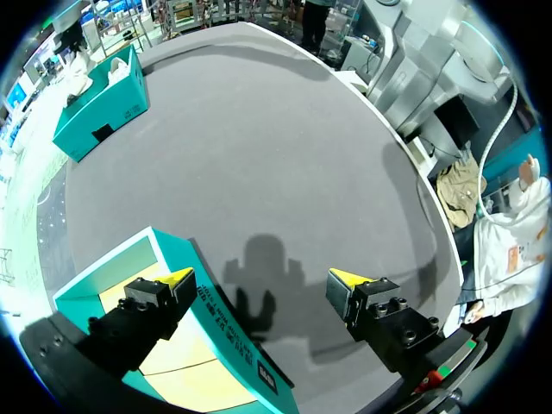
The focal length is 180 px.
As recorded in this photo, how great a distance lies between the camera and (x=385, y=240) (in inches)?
13.40

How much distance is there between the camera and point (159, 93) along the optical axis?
15.74 inches

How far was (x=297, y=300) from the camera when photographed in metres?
0.291

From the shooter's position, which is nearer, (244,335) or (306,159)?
(244,335)

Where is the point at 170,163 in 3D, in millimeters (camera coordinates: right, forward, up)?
(-212, 339, 92)

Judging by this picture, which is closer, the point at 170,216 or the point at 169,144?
the point at 170,216

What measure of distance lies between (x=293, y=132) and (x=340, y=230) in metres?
0.238

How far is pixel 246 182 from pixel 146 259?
0.227 m

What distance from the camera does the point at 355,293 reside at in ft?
0.253

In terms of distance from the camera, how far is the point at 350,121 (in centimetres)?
42.9

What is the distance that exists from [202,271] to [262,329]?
0.147m

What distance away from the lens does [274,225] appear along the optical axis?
32.6 centimetres

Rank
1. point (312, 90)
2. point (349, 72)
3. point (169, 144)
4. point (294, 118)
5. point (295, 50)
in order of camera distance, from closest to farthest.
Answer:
point (169, 144) < point (294, 118) < point (312, 90) < point (295, 50) < point (349, 72)

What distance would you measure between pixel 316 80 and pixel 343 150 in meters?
0.284

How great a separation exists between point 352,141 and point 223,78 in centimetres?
40.9

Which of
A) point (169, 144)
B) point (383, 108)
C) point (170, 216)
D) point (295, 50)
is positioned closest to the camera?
point (170, 216)

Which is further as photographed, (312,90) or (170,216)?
(312,90)

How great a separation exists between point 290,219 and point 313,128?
0.230 meters

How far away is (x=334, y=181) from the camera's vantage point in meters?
0.365

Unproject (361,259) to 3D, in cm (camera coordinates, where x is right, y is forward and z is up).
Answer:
(18.4, 32.4, -10.6)

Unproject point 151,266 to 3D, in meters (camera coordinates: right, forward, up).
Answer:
(-0.218, 0.270, -0.111)

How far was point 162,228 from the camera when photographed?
11.84 inches

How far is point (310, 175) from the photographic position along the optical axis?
362mm
